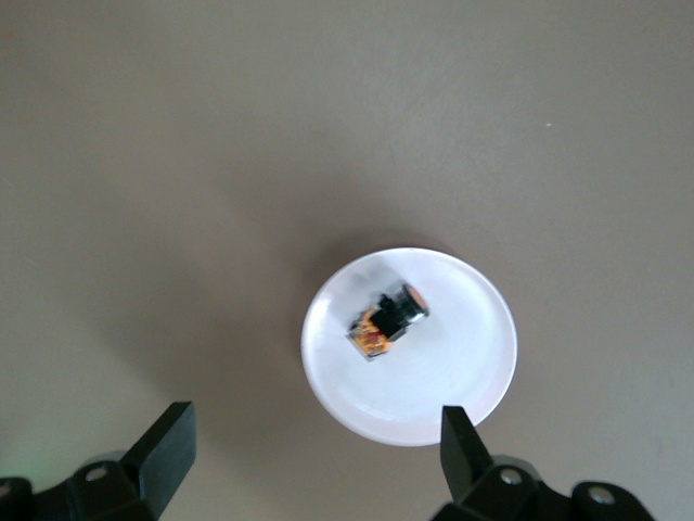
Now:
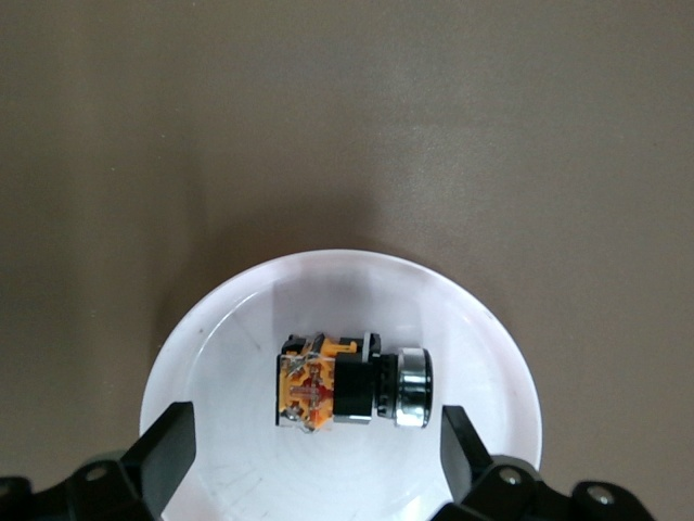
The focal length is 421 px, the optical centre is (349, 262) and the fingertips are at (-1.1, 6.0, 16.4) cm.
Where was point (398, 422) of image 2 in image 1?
[414, 322]
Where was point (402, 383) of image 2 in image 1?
[402, 308]
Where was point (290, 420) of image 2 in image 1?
[374, 356]
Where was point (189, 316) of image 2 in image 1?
[306, 348]
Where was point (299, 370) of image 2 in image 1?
[361, 333]
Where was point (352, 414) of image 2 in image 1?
[394, 333]
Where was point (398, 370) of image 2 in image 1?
[397, 302]
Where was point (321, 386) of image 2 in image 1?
[374, 332]
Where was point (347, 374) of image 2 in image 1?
[378, 319]
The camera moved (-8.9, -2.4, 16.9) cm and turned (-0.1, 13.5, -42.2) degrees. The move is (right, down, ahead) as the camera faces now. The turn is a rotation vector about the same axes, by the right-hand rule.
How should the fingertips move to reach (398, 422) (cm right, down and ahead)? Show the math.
In image 1: (414, 322)
Lens distortion: small
Corrected for the turn = (414, 322) rotated by (0.1, -13.5, 42.2) degrees = (266, 315)
Shift in x = 266 - 398 = -132 px
Pixels from centre = 266 - 349 = -83 px
Depth = (focal length × move right - pixels from centre × move ahead) / shift = (421 × (-8.9) - (-83) × 16.9) / (-132) = (-3746.9 - (-1402.7)) / (-132) = -2344.2 / (-132) = 17.8 cm
Right of the camera = (x - centre x) × depth / focal length = (398 - 349) × 17.8 / 421 = 2.1 cm
Down from the camera = (y - centre y) × depth / focal length = (422 - 262) × 17.8 / 421 = 6.8 cm
Offset = (right, down, depth) - fingertips = (2.1, 6.8, 17.8) - (-1.1, 6.0, 16.4) = (3.2, 0.8, 1.4) cm
Between the fingers? maybe
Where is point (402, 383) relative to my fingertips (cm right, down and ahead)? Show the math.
In image 1: (402, 308)
Lens distortion: small
Corrected for the turn = (402, 308) rotated by (0.1, -13.5, 42.2) degrees = (266, 296)
Shift in x = 266 - 402 = -136 px
Pixels from centre = 266 - 349 = -83 px
Depth = (focal length × move right - pixels from centre × move ahead) / shift = (421 × (-8.9) - (-83) × 16.9) / (-136) = (-3746.9 - (-1402.7)) / (-136) = -2344.2 / (-136) = 17.2 cm
Right of the camera = (x - centre x) × depth / focal length = (402 - 349) × 17.2 / 421 = 2.2 cm
Down from the camera = (y - centre y) × depth / focal length = (383 - 262) × 17.2 / 421 = 4.9 cm
Offset = (right, down, depth) - fingertips = (2.2, 4.9, 17.2) - (-1.1, 6.0, 16.4) = (3.3, -1.1, 0.8) cm
Between the fingers? maybe
